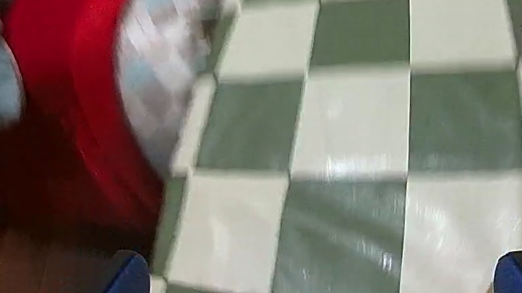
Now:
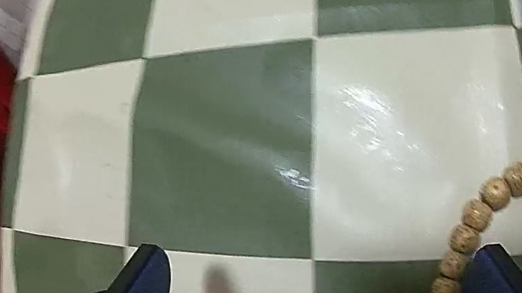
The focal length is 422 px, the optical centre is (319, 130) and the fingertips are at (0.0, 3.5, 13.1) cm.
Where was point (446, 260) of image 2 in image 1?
out of view
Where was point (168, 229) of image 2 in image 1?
[301, 289]
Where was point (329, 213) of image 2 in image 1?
[409, 283]
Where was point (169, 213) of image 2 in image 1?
[302, 280]
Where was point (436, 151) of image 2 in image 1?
[476, 248]
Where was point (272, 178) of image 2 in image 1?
[378, 263]
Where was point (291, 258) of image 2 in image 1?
out of view
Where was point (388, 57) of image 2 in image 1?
[451, 188]
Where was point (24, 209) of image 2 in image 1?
[178, 265]
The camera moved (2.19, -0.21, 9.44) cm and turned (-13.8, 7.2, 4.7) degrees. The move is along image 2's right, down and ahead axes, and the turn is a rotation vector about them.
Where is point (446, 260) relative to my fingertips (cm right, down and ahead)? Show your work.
Same point in image 1: out of view, so can't triangulate
Estimated depth ≈ 12.4 cm
Right of the camera ≈ 4.0 cm
Down from the camera ≈ 4.1 cm
Offset = (right, down, depth) - fingertips = (4.0, 4.1, 12.4) - (0.0, 3.5, 13.1) = (4.0, 0.6, -0.7) cm
Between the fingers? maybe
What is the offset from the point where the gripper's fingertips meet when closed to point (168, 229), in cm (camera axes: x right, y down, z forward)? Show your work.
Same point in image 1: (301, 289)
Lens distortion: too large to triangulate
Estimated depth ≈ 14.8 cm
Right of the camera ≈ -5.7 cm
Down from the camera ≈ 3.7 cm
Offset = (right, down, depth) - fingertips = (-5.7, 3.7, 14.8) - (0.0, 3.5, 13.1) = (-5.7, 0.2, 1.7) cm
Between the fingers? no
